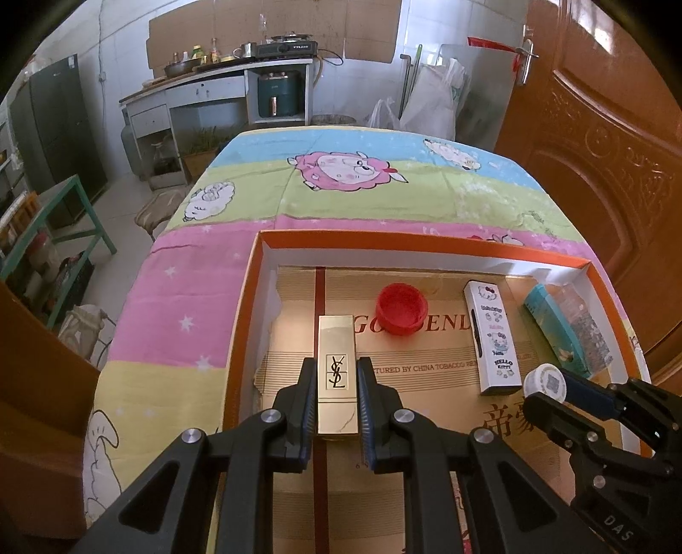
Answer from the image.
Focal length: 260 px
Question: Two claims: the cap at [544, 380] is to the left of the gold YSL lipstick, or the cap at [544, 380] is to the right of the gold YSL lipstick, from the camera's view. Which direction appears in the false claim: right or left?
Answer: left

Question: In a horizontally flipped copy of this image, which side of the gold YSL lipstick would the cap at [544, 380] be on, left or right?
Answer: left

